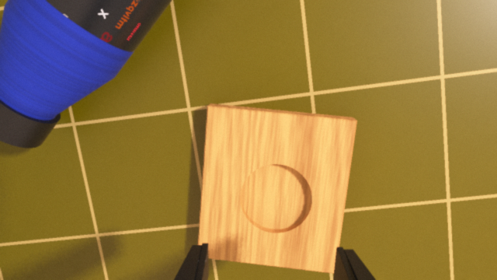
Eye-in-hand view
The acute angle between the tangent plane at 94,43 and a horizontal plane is 44°.
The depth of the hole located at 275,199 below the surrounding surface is 0.4 cm.
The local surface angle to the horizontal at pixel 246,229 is 0°.
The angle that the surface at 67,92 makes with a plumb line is 30°.
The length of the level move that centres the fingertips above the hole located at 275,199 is 0.4 cm.
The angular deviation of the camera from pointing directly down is 12°.
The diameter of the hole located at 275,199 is 3.1 cm.
